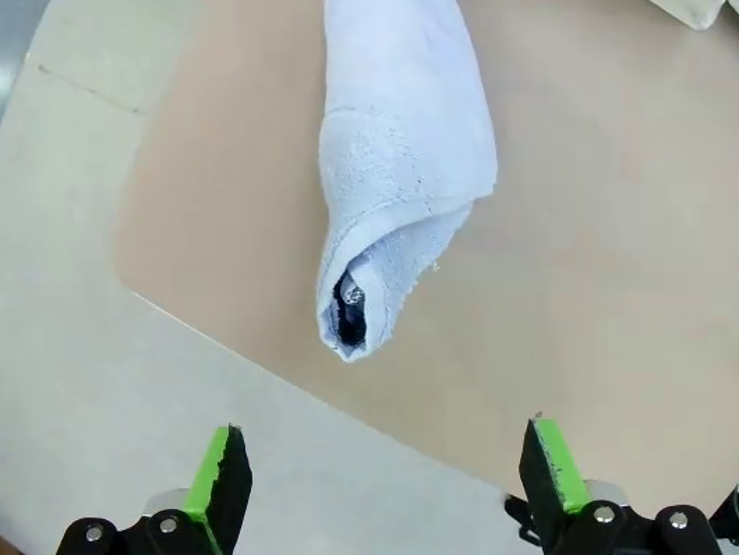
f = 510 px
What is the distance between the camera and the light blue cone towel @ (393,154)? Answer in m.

0.182 m

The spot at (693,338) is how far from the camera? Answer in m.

0.334 m

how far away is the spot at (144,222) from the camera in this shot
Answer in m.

0.357 m

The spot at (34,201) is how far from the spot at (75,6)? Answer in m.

0.604 m

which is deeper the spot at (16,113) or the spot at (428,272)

The spot at (16,113)

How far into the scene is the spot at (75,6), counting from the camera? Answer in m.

1.163 m

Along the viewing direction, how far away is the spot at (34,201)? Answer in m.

1.296 m

